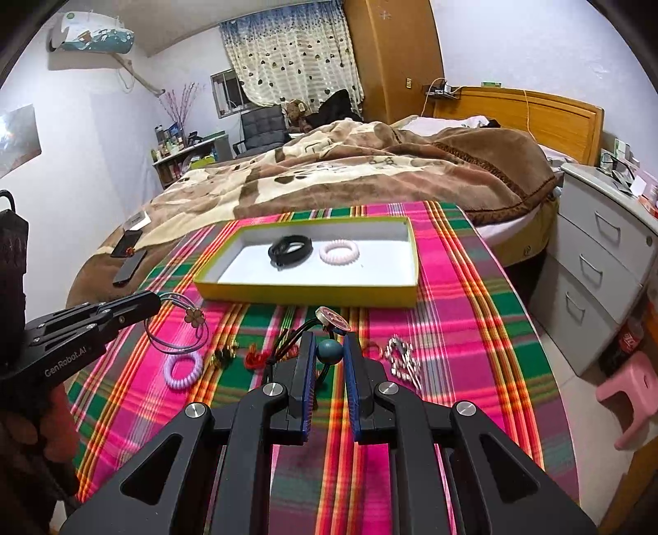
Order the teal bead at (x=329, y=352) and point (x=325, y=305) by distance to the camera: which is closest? the teal bead at (x=329, y=352)
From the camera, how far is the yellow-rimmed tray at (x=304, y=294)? 27.5cm
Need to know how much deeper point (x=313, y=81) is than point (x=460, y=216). 165.6cm
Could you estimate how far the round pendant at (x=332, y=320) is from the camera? 13.2cm
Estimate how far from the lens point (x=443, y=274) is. 28.9cm
